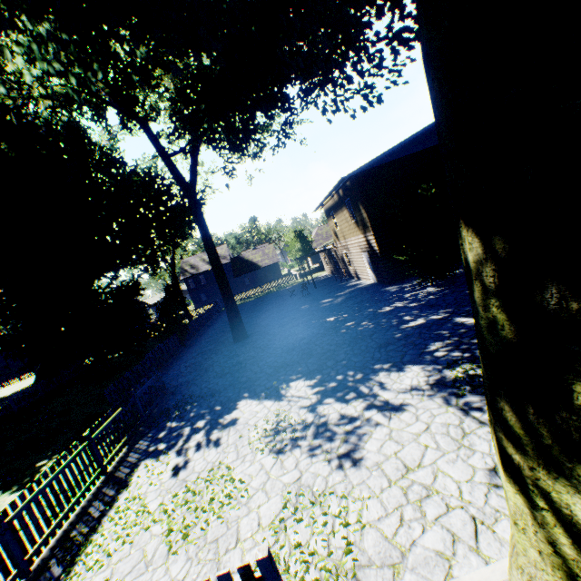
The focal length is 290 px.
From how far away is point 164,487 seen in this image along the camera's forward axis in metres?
6.34

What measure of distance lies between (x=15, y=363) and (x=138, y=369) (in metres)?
63.3

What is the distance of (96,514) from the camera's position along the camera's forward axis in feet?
20.6

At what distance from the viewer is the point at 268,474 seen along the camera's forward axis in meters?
5.62

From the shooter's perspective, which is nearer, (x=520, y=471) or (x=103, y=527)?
(x=520, y=471)

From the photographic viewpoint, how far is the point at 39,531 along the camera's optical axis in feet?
18.6

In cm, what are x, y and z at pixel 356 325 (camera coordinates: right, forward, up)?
(285, 1259, -151)

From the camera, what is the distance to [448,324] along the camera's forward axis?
934 centimetres

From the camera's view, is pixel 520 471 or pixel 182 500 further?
pixel 182 500

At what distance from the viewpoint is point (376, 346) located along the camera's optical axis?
31.8 feet

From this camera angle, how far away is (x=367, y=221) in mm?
17641

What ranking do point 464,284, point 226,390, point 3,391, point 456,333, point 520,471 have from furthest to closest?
point 3,391, point 464,284, point 226,390, point 456,333, point 520,471

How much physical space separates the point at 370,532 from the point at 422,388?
345 cm

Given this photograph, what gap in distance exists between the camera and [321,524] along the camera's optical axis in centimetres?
418

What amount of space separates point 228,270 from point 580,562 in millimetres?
62683

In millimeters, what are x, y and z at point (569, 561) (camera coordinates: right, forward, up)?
(2059, 2143, -1999)

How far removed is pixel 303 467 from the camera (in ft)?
17.9

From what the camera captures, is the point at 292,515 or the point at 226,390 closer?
the point at 292,515

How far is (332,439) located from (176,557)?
3.19 meters

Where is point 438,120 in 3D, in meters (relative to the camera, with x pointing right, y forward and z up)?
(1.15, 2.24, 1.31)

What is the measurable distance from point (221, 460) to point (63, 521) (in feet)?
11.4

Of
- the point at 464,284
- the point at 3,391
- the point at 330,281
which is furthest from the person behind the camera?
the point at 3,391

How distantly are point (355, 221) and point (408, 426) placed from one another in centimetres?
1613
